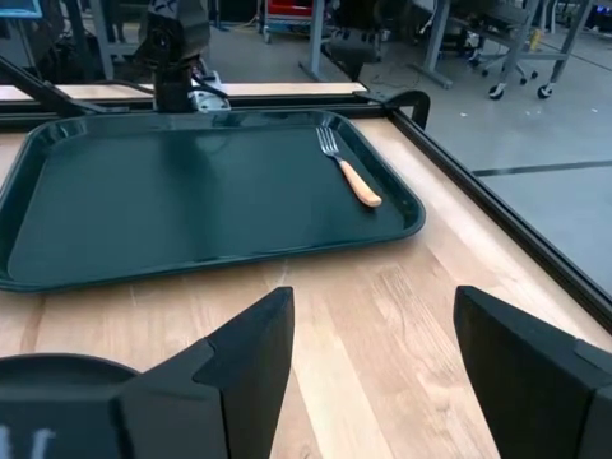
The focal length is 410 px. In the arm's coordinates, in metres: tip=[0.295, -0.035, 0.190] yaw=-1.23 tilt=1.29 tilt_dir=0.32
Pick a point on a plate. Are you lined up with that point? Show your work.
Plate: at (32, 371)
Spot straight below the gripper: below the picture
Offset right in the picture ≈ -0.199 m
Offset up in the picture ≈ 0.085 m
Picture right, in the arm's axes = (cos(yaw), sin(yaw)) = (cos(-1.23), sin(-1.23)) = (0.334, -0.942)
Picture up, in the arm's axes = (-sin(yaw), cos(yaw)) = (0.942, 0.334)
Move = offset right * picture right + offset up * picture up = -0.199 * (0.334, -0.942) + 0.085 * (0.942, 0.334) = (0.014, 0.216) m
Goal = tip + move = (0.295, -0.035) + (0.014, 0.216) = (0.309, 0.181) m
Distance to move = sqrt(0.014^2 + 0.216^2) = 0.216 m
Lined up (within 0.02 m)? 0.216 >= 0.02, so no
